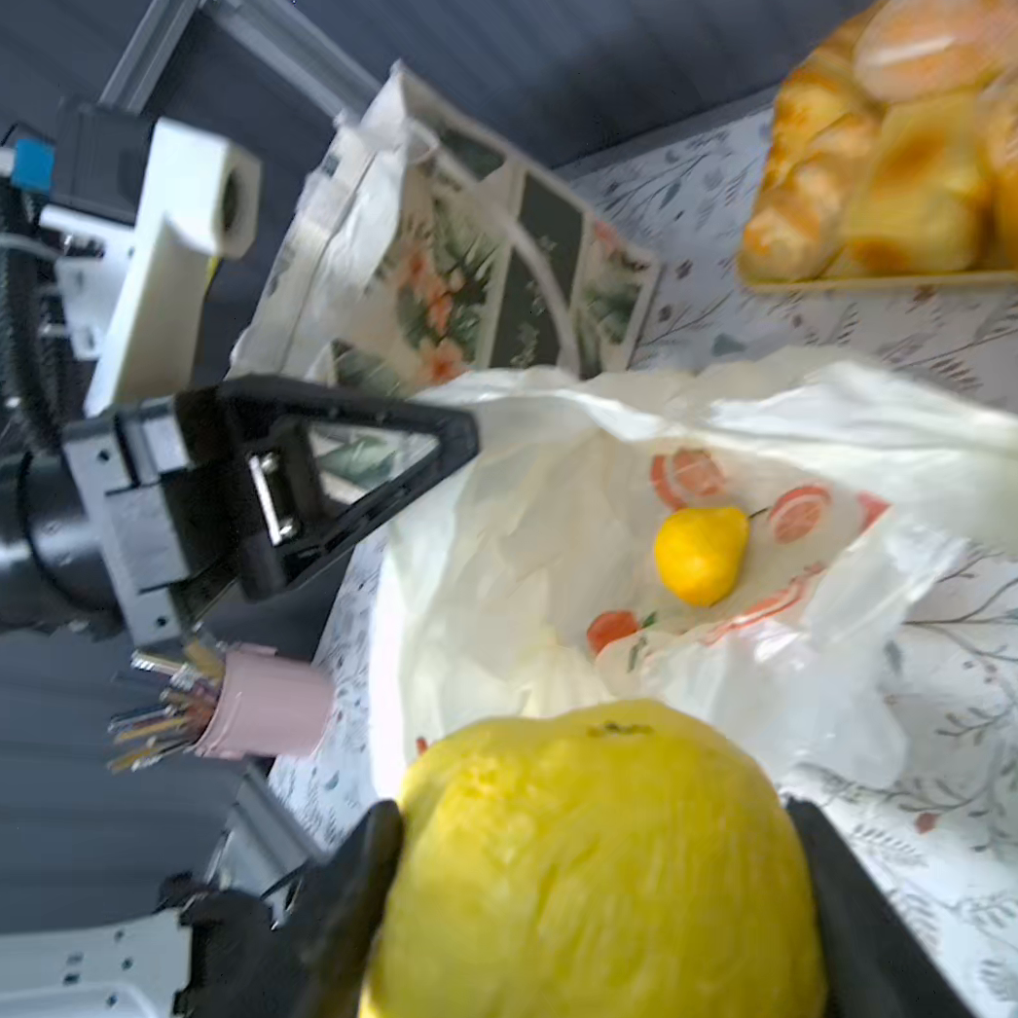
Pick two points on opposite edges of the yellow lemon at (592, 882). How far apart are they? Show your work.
True span ≈ 5.0 cm
Edge pixels: (391, 882), (811, 882)
Span in pixels = 811 - 391 = 420 px
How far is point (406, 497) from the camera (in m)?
0.226
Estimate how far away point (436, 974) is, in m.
0.070
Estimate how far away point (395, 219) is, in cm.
38.9
